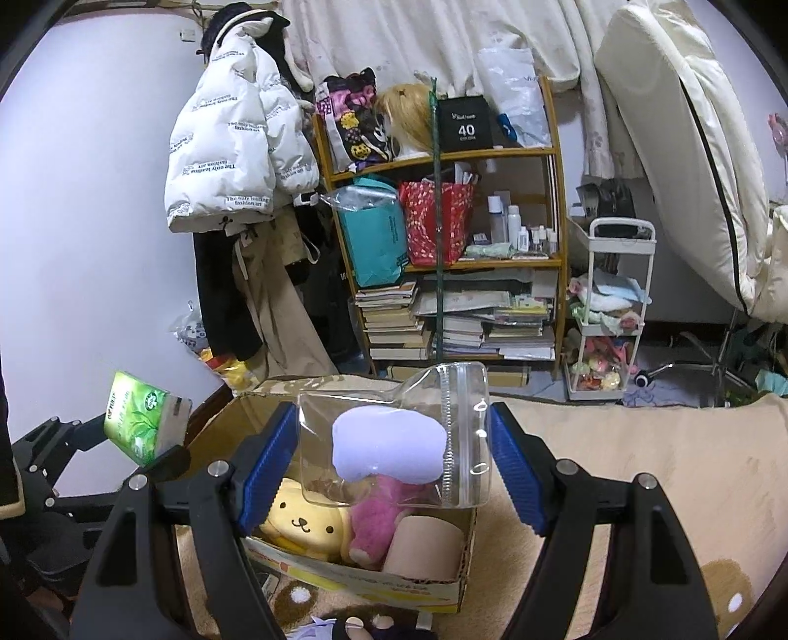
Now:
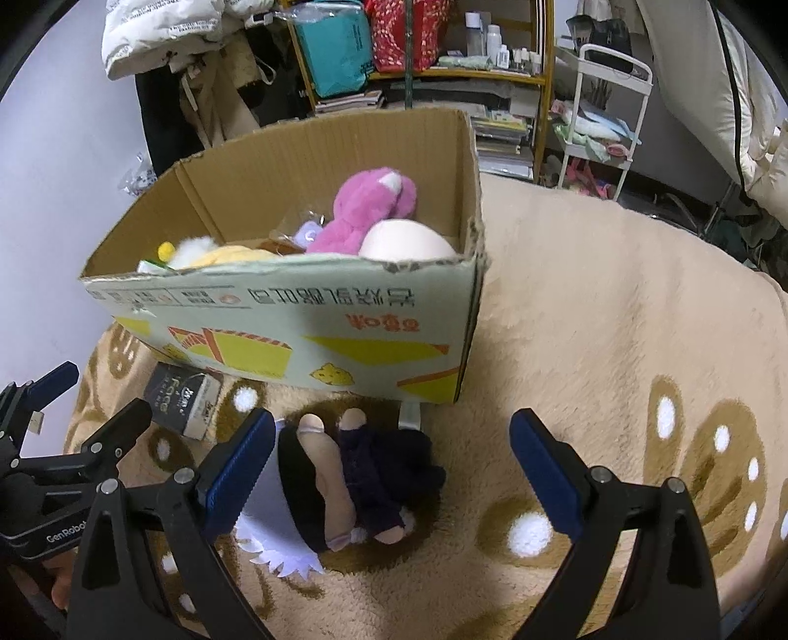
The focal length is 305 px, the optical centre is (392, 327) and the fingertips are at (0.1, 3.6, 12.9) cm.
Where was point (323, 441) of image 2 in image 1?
[363, 634]
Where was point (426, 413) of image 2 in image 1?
[436, 619]
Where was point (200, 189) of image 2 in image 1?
[259, 413]
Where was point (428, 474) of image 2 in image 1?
out of view
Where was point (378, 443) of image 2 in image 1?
[400, 635]
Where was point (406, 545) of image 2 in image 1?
out of view
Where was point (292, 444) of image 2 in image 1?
[341, 633]
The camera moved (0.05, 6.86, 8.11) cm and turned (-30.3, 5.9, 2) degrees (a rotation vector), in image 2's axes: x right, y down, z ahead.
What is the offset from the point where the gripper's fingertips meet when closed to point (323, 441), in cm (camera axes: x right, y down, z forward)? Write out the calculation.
In image 1: (363, 634)
Lens distortion: too large to triangulate
Depth by eye ≈ 13.8 cm
Right of the camera ≈ -3.3 cm
Down from the camera ≈ 5.6 cm
From the fingertips = (right, down, depth) − fingertips = (-3.3, 5.6, 13.8) − (0.1, 3.6, 12.9) = (-3.4, 2.0, 0.9) cm
Between the fingers? no
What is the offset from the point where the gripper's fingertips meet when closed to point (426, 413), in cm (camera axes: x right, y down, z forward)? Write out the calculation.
In image 1: (436, 619)
Lens distortion: too large to triangulate
Depth by eye ≈ 16.8 cm
Right of the camera ≈ 1.9 cm
Down from the camera ≈ 4.9 cm
From the fingertips = (right, down, depth) − fingertips = (1.9, 4.9, 16.8) − (0.1, 3.6, 12.9) = (1.8, 1.3, 3.9) cm
Between the fingers? no
